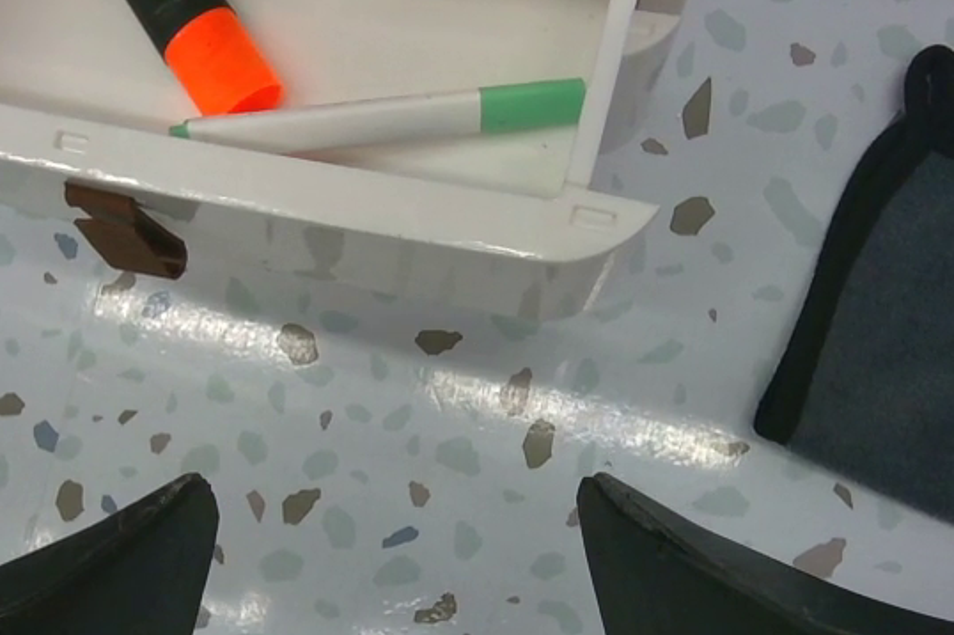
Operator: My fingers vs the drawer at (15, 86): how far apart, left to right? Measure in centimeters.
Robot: left 13.5 cm
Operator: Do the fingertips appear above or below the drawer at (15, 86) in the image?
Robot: below
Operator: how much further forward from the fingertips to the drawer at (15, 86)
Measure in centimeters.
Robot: roughly 16.0 cm
